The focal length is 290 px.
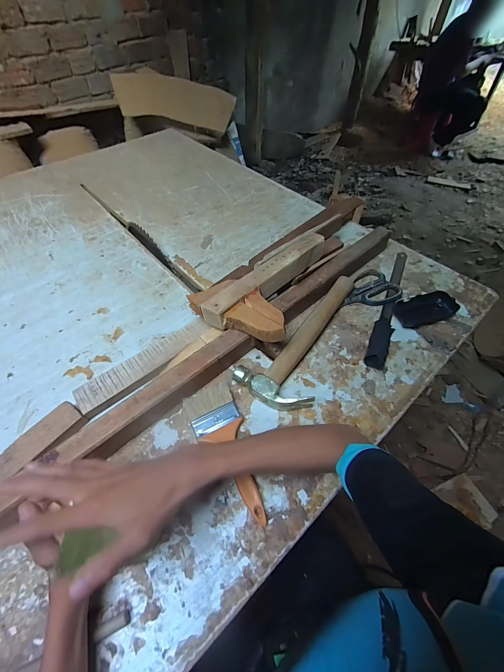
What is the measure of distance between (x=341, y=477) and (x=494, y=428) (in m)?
1.268

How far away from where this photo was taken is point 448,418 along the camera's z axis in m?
1.193

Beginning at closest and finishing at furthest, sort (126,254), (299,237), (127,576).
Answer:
1. (127,576)
2. (299,237)
3. (126,254)

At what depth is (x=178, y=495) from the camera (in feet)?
0.836

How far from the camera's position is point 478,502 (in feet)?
3.282

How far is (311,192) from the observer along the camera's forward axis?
8.322ft

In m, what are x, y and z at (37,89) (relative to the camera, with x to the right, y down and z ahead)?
(-1.069, -1.226, 1.423)

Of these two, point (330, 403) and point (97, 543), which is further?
point (330, 403)

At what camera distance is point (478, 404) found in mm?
1219

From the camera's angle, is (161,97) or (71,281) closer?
(71,281)

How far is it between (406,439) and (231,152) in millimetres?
1801

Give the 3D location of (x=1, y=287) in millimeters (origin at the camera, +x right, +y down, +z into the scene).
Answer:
(-517, -99, 589)

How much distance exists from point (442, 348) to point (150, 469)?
1.620 ft

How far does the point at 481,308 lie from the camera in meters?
0.548

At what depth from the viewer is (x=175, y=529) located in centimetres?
34.3

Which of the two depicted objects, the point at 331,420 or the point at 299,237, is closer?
the point at 331,420

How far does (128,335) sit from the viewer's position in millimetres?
517

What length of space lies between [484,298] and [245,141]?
99.81 inches

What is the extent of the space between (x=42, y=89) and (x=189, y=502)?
205.4 centimetres

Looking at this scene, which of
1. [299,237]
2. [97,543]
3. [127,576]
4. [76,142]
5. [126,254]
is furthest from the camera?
[76,142]

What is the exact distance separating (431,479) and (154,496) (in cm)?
118.8

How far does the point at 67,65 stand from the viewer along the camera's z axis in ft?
4.812

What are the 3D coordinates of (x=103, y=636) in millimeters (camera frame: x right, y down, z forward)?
(-149, 302, 287)
